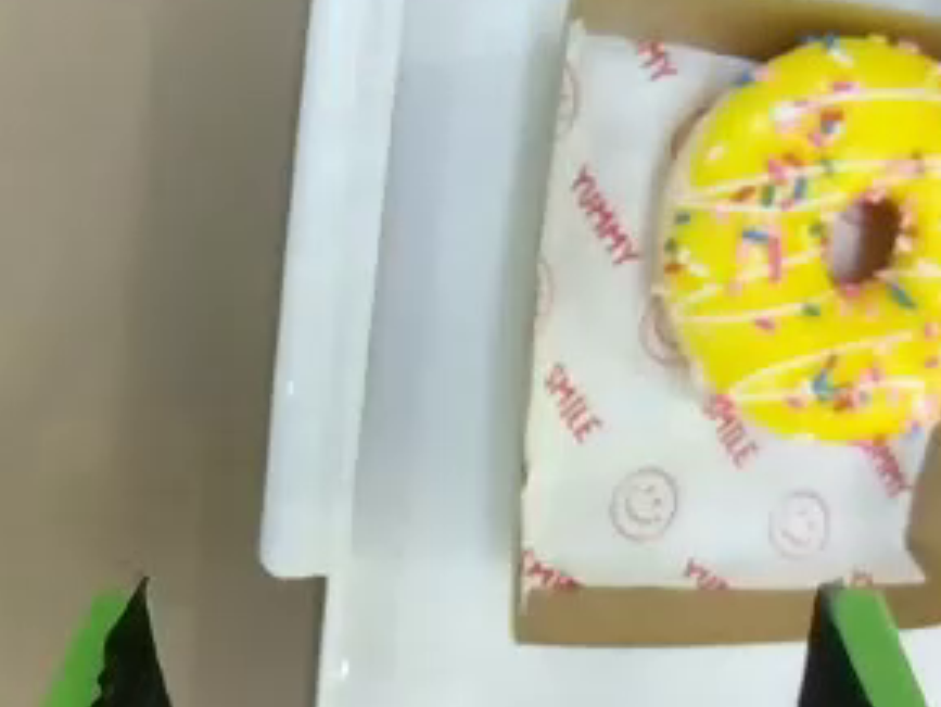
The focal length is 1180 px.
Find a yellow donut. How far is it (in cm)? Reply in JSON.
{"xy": [857, 118], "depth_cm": 24.0}
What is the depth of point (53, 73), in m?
0.25
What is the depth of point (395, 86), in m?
0.25
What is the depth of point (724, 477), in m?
0.28
